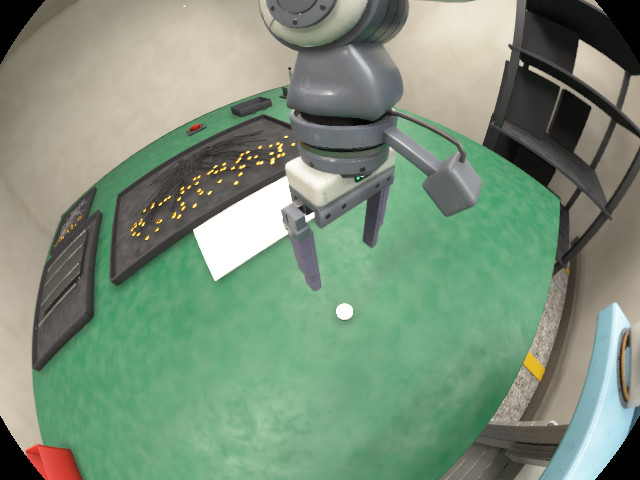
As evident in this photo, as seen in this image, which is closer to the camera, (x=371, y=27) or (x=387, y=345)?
(x=371, y=27)

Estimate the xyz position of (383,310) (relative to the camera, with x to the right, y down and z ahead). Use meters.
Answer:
(0.119, 0.132, 0.386)

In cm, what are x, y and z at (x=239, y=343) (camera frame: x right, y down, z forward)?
(-15.1, 19.4, 36.3)

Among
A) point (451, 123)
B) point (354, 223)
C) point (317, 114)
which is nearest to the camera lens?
point (317, 114)

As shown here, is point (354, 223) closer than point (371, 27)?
No

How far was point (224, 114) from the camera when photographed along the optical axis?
122.2 cm

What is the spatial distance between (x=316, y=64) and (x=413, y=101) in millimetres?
2824

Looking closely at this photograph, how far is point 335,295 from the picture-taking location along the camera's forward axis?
414mm

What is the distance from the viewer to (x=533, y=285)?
0.359 metres

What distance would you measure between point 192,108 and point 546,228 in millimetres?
3366

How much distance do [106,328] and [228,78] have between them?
3.040 metres

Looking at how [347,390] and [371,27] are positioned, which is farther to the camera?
[347,390]

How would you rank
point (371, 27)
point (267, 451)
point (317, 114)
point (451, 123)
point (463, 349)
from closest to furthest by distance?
point (371, 27)
point (317, 114)
point (267, 451)
point (463, 349)
point (451, 123)

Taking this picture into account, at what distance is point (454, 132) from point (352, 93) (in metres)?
1.097

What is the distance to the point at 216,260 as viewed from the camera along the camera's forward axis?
0.476 meters

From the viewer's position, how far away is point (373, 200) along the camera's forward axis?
8.64 inches

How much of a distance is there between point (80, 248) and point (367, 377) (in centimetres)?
113.5

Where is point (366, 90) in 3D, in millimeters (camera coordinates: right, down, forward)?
(21, -69, 84)

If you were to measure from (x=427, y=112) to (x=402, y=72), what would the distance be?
58.1 centimetres

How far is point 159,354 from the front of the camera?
0.340 meters

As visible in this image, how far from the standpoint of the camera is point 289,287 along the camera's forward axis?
0.431 metres

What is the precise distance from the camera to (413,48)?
1.627 meters

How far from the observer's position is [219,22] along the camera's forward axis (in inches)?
60.25
